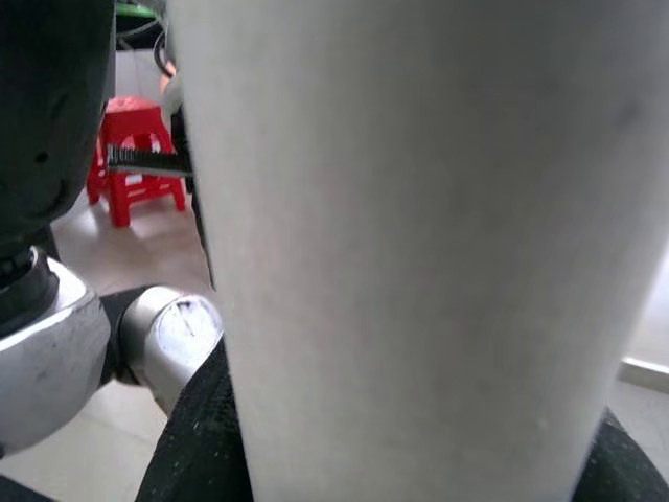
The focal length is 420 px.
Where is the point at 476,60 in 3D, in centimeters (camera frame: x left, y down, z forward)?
(-1.3, -1.8, 4.0)

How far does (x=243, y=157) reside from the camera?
5.0cm

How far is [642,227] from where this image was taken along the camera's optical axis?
0.049 metres

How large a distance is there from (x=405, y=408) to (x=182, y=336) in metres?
0.295

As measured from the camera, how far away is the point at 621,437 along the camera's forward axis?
67mm

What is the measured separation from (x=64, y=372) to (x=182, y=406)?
0.794ft

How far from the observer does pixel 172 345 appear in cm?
31.3

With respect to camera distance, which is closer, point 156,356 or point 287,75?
point 287,75

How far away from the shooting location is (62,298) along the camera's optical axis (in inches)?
10.24

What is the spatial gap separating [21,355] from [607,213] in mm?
285

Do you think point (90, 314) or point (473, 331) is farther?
point (90, 314)

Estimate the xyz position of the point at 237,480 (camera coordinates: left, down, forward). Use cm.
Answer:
(1.4, 3.4, 6.2)

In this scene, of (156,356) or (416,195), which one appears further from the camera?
(156,356)

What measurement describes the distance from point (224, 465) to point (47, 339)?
0.783 feet

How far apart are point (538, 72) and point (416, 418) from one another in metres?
0.043

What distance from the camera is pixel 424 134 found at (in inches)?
1.69

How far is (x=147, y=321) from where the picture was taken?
311mm

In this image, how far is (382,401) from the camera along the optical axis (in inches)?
2.19

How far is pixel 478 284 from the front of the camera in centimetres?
4.8

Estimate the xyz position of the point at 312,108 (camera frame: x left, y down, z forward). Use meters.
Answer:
(0.003, -0.015, 0.044)
